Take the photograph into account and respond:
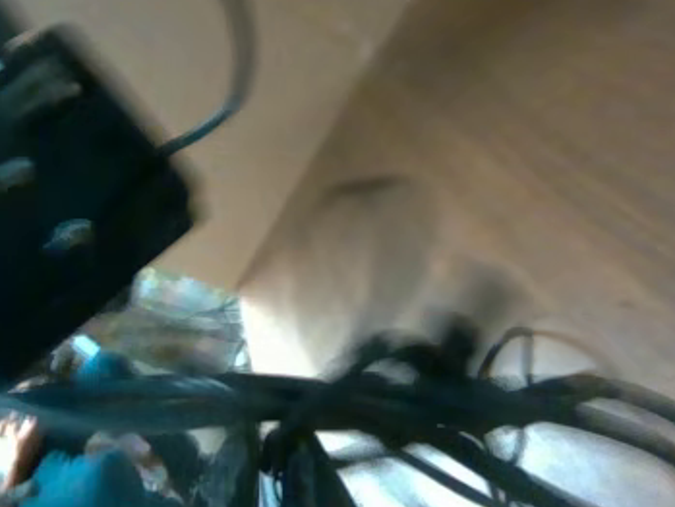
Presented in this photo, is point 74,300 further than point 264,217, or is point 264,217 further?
point 264,217

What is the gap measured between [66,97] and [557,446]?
0.330 meters

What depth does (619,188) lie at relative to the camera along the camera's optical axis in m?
0.409

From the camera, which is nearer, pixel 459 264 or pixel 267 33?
pixel 459 264

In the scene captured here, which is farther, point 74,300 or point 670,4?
point 670,4

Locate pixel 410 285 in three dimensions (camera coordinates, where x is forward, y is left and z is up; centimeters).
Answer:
(55.8, -6.2, -2.7)

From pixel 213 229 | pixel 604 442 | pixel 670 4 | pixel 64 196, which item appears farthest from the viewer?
pixel 213 229

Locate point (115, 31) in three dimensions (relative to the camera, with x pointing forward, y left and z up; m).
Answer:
(0.704, 0.261, 0.260)

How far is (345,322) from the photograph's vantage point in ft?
2.052

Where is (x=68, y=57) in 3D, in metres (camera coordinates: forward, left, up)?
(0.165, 0.074, 0.054)

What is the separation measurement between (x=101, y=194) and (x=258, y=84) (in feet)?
2.110

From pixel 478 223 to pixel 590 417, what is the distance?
18.5 centimetres

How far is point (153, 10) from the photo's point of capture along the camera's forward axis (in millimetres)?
702

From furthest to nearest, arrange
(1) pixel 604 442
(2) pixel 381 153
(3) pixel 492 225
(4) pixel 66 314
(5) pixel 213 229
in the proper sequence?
(5) pixel 213 229, (2) pixel 381 153, (3) pixel 492 225, (1) pixel 604 442, (4) pixel 66 314

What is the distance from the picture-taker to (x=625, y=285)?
380 mm

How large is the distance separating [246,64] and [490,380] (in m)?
0.501

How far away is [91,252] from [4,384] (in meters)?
0.053

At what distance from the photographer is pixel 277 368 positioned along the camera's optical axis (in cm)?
71.1

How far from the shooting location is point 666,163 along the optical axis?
387 mm

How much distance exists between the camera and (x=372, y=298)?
0.601 metres

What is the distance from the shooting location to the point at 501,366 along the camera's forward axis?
1.433 ft

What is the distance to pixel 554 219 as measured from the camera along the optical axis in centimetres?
44.6

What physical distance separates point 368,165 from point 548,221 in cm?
29.2
